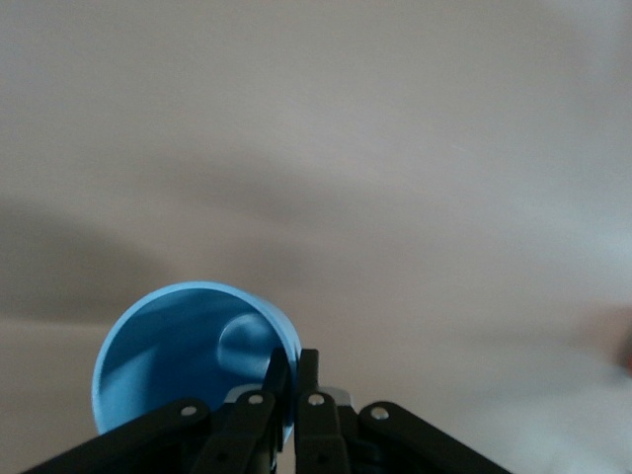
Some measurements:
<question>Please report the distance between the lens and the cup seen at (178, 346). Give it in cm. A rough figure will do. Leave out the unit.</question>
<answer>18</answer>
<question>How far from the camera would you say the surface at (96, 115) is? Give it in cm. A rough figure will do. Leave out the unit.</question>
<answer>25</answer>
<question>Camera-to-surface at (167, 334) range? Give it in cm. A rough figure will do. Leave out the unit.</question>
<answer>17</answer>
